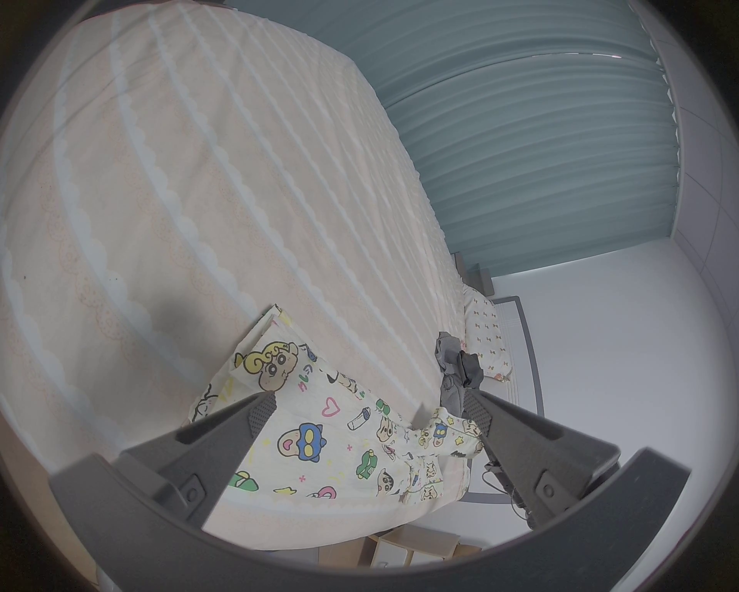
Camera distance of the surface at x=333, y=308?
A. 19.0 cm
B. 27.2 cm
B
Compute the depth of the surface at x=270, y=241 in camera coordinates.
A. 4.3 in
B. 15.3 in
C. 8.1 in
C
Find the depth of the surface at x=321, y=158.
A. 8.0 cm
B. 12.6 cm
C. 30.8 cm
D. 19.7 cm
C
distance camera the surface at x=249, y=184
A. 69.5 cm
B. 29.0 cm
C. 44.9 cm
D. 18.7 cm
D
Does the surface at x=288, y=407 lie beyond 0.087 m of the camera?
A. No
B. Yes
B
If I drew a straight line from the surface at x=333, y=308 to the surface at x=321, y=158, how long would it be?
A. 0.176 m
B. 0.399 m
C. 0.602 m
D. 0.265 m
D
